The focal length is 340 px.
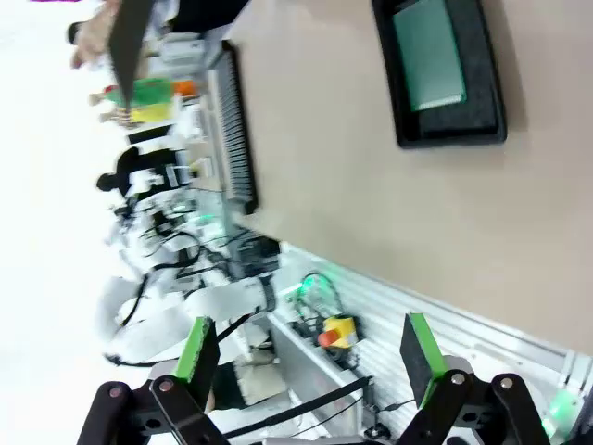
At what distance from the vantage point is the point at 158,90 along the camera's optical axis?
344.9 cm

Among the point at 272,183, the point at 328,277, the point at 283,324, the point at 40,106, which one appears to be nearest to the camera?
the point at 272,183

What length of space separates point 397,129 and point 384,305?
495mm

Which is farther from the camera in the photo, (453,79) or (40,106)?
(40,106)

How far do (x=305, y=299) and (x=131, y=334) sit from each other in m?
0.562

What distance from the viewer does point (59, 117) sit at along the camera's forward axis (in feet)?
11.316

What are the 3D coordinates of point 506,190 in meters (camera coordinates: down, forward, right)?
(-0.036, 0.269, 0.195)

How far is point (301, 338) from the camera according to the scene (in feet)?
3.799

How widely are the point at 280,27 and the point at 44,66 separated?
451.4 centimetres

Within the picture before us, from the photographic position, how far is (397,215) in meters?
0.421

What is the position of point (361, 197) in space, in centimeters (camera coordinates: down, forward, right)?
(-4.6, 48.5, 9.5)

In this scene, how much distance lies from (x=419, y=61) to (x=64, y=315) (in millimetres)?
4800

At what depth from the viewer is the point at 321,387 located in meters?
1.039

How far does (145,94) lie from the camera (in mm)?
3365

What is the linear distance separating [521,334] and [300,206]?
47.0 cm

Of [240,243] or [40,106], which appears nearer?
[240,243]

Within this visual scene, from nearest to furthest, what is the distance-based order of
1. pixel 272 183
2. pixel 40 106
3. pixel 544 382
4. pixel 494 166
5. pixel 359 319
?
pixel 494 166 < pixel 544 382 < pixel 272 183 < pixel 359 319 < pixel 40 106

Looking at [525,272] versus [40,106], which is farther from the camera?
[40,106]

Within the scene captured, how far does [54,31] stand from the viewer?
2934 millimetres

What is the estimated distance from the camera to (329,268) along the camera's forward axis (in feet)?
3.070

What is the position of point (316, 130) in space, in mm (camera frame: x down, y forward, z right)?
(-170, 553, 32)

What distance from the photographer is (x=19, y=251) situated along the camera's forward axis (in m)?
3.348

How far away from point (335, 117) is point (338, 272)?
0.498m
